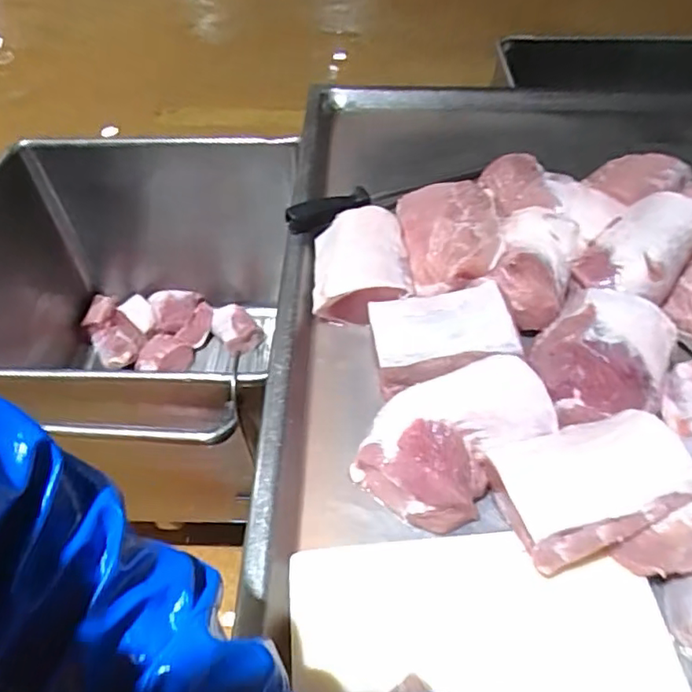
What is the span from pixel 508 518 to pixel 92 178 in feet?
4.15

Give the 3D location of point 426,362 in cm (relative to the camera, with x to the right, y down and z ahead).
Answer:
(8.5, 1.7, 62.6)

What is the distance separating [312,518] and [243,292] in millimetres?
1060

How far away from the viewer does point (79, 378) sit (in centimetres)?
85.2

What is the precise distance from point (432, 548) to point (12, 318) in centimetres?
134.1

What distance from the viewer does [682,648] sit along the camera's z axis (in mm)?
495

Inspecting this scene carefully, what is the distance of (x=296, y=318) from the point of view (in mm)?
704

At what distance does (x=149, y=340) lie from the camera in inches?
58.08

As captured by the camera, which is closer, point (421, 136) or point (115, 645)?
point (115, 645)

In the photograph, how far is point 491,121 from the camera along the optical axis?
993mm

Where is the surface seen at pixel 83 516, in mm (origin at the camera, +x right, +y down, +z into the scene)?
(-152, 99, 346)

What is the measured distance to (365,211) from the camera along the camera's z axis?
748 millimetres

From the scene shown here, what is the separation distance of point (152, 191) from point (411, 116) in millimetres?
685

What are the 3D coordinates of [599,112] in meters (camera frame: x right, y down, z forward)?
(0.422, -0.388, 0.993)

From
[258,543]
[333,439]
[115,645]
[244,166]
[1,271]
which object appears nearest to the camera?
[115,645]

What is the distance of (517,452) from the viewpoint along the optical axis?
1.755 feet

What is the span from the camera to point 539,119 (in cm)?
99.6

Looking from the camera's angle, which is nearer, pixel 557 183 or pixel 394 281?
pixel 394 281

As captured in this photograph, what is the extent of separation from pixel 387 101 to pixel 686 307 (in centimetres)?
59.1

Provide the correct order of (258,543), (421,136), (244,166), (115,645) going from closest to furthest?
(115,645) < (258,543) < (421,136) < (244,166)

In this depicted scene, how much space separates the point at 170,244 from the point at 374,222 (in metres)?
0.91

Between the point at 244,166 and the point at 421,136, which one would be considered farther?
the point at 244,166

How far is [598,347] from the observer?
1.961 ft
